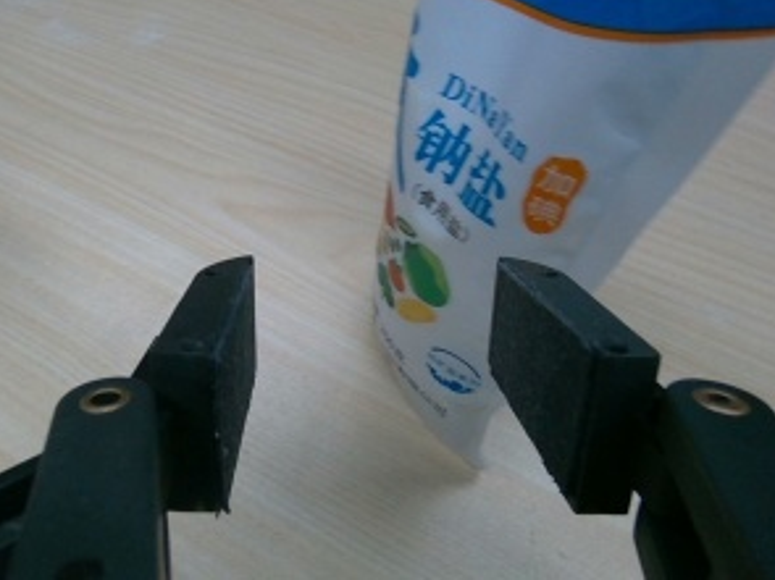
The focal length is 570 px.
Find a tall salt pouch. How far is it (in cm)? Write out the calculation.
Position in the image: (545, 148)
Endpoints: (413, 20), (661, 206)
Apparent span = sqrt((661 - 413)**2 + (206 - 20)**2) = 310 px
Real span ~ 6.5 cm
Distance = focal length * real span / apparent span = 570 * 6.5 / 310 = 12.0 cm
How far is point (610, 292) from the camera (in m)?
0.25
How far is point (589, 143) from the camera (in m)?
0.10
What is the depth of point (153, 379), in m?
0.07
